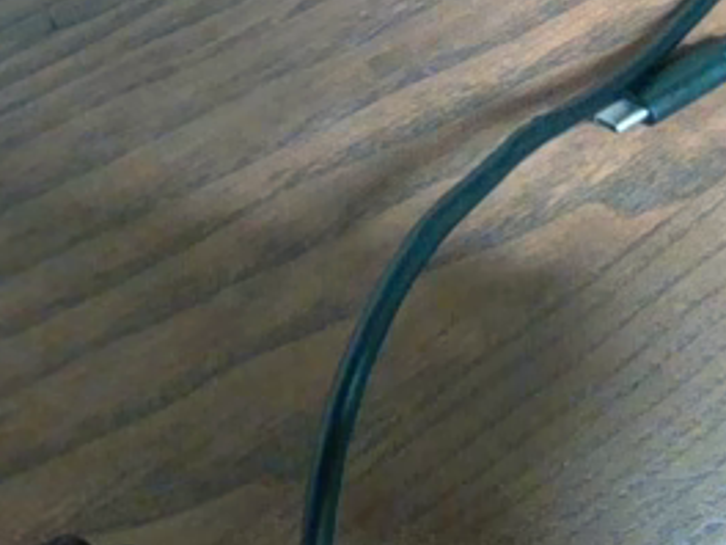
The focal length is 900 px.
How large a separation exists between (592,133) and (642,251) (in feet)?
0.086

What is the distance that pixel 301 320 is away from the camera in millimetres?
171

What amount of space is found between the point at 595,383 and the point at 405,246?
0.148 feet

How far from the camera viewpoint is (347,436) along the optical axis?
0.516ft

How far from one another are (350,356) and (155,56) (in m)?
0.081

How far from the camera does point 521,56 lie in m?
0.180

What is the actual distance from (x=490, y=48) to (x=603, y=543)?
0.099 meters

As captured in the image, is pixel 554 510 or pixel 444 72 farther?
pixel 444 72

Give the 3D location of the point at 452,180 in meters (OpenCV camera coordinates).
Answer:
(0.018, -0.018, 0.175)

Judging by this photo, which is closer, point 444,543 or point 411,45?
point 444,543

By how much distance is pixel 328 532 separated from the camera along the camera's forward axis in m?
0.159

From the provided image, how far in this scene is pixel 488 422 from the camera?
0.533 ft

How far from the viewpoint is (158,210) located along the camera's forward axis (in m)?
0.179

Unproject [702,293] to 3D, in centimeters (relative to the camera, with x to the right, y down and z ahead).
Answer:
(6.5, 0.4, 16.4)

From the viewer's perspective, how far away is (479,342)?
0.546ft

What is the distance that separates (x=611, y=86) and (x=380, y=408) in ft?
0.252

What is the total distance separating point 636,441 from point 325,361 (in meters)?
0.059

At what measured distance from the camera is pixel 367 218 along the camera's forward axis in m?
0.175

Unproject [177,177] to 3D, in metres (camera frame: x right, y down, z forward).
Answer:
(-0.034, -0.018, 0.180)

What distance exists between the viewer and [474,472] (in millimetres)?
161

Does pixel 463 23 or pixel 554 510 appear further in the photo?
pixel 463 23
